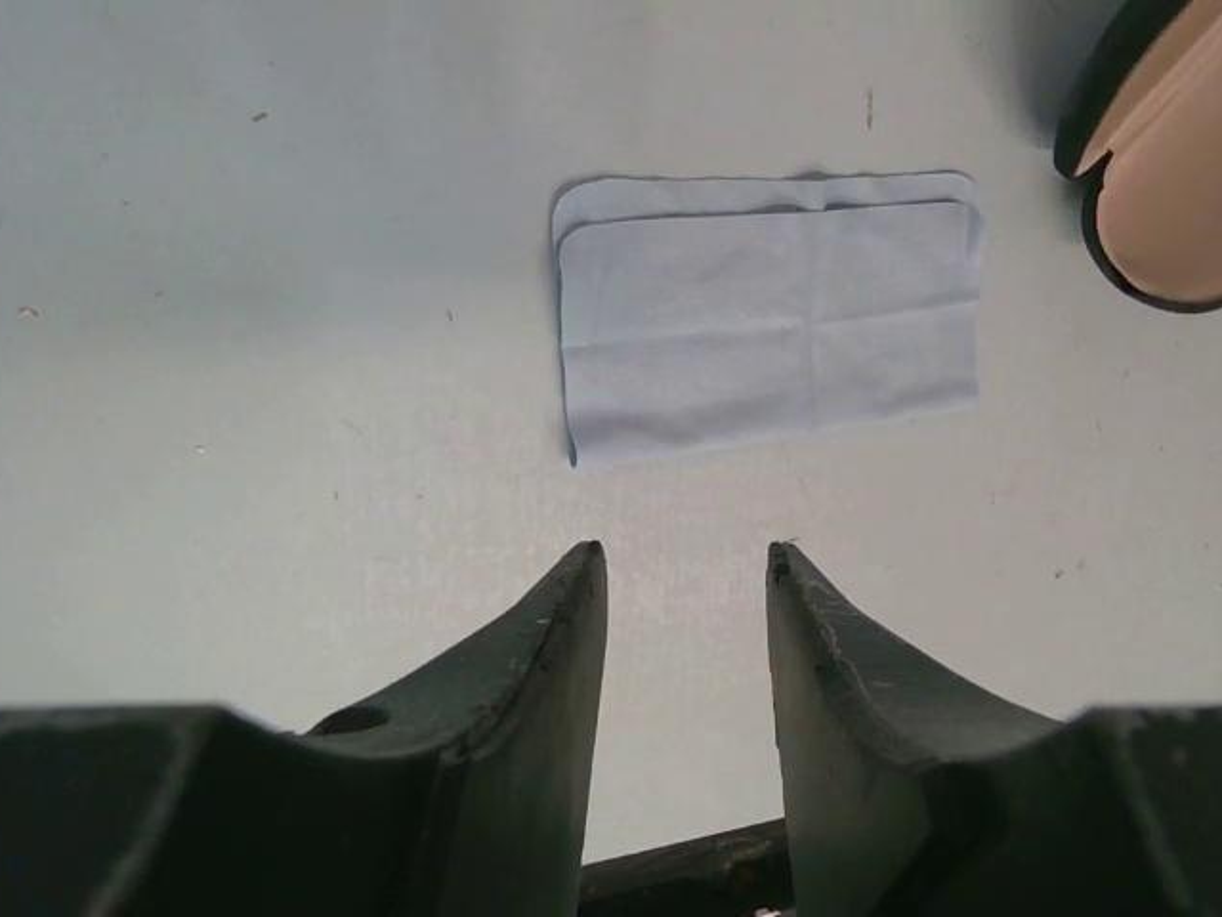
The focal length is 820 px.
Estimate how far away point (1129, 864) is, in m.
0.03
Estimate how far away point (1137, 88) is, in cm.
20.5
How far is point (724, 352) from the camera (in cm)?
23.0
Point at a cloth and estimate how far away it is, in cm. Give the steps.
Location: (776, 323)
Endpoints: (763, 182), (782, 433)
Span in pixels = √((782 − 763)² + (433 − 182)²) = 252 px
True span ≈ 7.1 cm
Distance = focal length × true span ÷ span in pixels = 820 × 7.1 ÷ 252 = 23.1 cm
